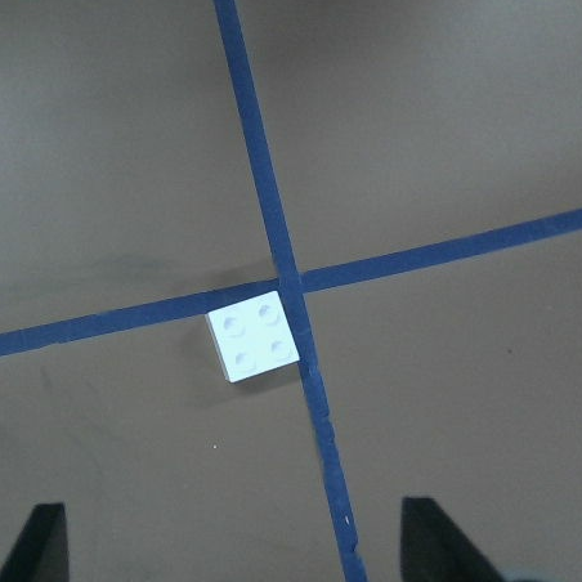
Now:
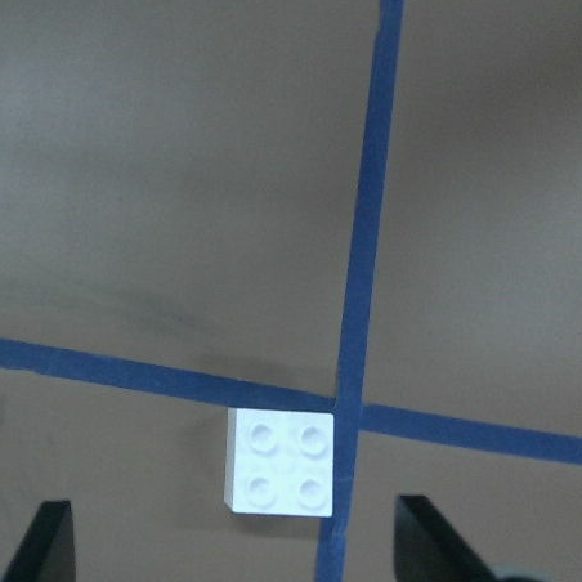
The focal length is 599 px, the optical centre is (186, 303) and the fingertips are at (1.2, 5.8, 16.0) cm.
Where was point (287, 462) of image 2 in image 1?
[255, 335]
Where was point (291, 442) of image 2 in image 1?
[253, 320]
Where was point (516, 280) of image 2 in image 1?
[384, 137]
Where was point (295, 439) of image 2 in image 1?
[255, 318]
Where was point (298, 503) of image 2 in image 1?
[273, 359]
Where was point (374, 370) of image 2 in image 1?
[299, 246]
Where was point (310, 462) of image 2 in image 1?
[271, 329]
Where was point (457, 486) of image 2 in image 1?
[387, 306]
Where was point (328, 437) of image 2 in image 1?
[278, 307]
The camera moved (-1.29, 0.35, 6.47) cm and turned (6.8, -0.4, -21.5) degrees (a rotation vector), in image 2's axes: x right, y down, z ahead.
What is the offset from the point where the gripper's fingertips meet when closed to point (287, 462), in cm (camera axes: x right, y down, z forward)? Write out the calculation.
Match in image 1: (255, 335)
Lens distortion: small
Without the rotation = (255, 335) rotated by (-6.8, 0.4, 21.5) degrees = (230, 430)
Shift in x = 230 - 287 = -57 px
Pixels from centre = 230 - 186 = 44 px
Depth = (focal length * move right - pixels from centre * move ahead) / shift = (599 * (-1.29) - 44 * 6.47) / (-57) = (-772.71 - 284.68) / (-57) = -1057.39 / (-57) = 18.6 cm
Right of the camera = (x - centre x) * depth / focal length = (287 - 186) * 18.6 / 599 = 3.1 cm
Down from the camera = (y - centre y) * depth / focal length = (462 - 303) * 18.6 / 599 = 4.9 cm
From the fingertips = (right, down, depth) - fingertips = (3.1, 4.9, 18.6) - (1.2, 5.8, 16.0) = (1.9, -0.9, 2.6) cm
Between the fingers? no
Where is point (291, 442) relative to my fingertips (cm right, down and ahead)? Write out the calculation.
Match in image 1: (253, 320)
Lens distortion: small
Without the rotation = (253, 320) rotated by (-6.8, 0.4, 21.5) degrees = (234, 415)
Shift in x = 234 - 291 = -57 px
Pixels from centre = 234 - 186 = 48 px
Depth = (focal length * move right - pixels from centre * move ahead) / shift = (599 * (-1.29) - 48 * 6.47) / (-57) = (-772.71 - 310.56) / (-57) = -1083.27 / (-57) = 19.0 cm
Right of the camera = (x - centre x) * depth / focal length = (291 - 186) * 19.0 / 599 = 3.3 cm
Down from the camera = (y - centre y) * depth / focal length = (442 - 303) * 19.0 / 599 = 4.4 cm
From the fingertips = (right, down, depth) - fingertips = (3.3, 4.4, 19.0) - (1.2, 5.8, 16.0) = (2.1, -1.4, 3.0) cm
Between the fingers? no
